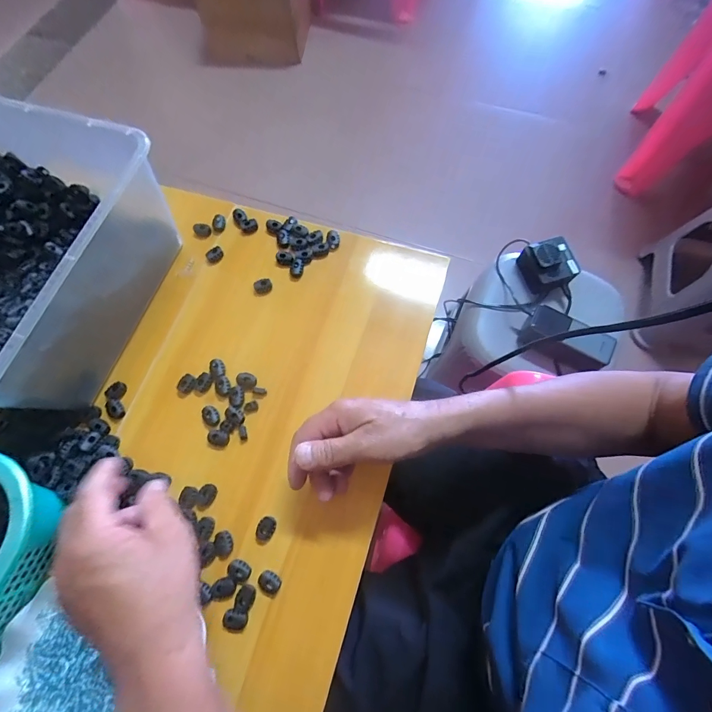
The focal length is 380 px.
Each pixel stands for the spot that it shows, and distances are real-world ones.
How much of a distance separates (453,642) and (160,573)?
344 millimetres

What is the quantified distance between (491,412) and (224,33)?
1566 mm

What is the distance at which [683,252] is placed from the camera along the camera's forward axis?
103.0 centimetres

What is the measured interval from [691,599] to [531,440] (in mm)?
153

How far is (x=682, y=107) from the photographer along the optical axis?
3.242 feet

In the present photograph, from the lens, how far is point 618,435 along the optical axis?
34.6 cm

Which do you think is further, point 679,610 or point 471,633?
point 471,633

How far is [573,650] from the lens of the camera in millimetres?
273

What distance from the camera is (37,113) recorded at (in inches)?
15.30

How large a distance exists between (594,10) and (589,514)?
1.629 metres

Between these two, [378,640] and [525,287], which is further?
[525,287]

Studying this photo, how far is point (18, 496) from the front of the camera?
0.309 meters

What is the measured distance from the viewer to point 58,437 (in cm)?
39.8

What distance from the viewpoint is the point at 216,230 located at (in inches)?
19.59

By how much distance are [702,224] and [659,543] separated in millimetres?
925

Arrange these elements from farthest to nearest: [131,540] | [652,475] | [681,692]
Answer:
[652,475]
[131,540]
[681,692]

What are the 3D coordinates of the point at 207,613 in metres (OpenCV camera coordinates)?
(-0.140, 0.243, 0.358)

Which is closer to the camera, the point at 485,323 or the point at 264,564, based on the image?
the point at 264,564

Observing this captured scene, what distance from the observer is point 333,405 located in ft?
1.091

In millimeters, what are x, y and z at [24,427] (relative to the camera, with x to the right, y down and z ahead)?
(-356, 77, 407)

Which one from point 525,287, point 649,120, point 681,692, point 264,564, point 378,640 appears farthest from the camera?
point 649,120

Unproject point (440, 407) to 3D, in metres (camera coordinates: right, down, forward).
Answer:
(0.072, 0.044, 0.323)

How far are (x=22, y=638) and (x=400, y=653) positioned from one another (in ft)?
1.161
